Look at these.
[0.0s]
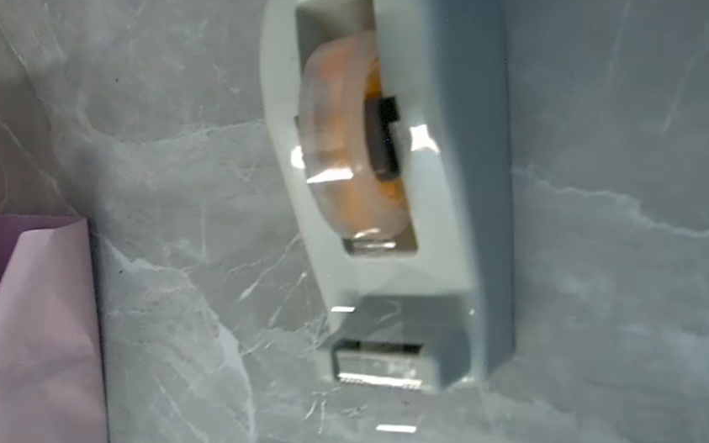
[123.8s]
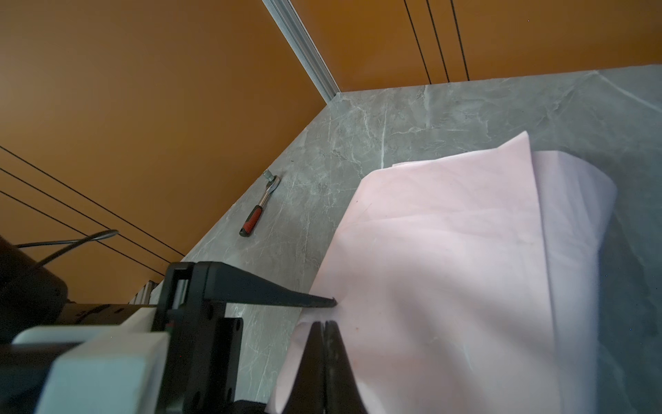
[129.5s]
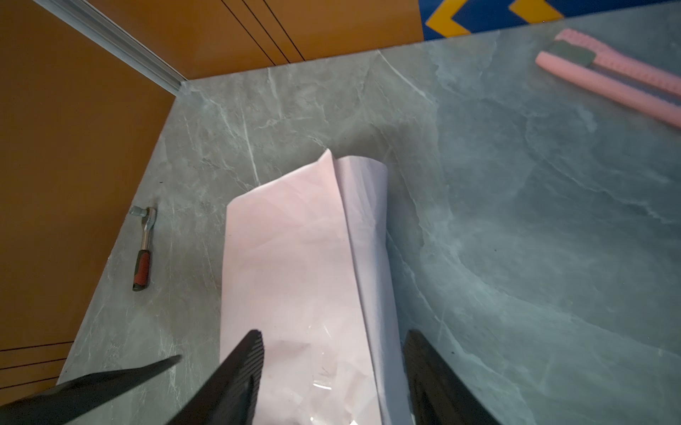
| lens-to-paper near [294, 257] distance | 7.6 inches |
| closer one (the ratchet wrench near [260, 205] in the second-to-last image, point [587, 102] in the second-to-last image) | Point [587, 102] in the second-to-last image |
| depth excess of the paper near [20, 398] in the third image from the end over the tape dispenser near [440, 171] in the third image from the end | 3.2 inches |
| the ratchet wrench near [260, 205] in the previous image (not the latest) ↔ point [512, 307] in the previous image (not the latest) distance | 17.6 inches |
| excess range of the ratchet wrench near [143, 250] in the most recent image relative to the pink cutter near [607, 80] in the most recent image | 9.8 inches |
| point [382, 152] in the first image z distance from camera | 5.6 inches |
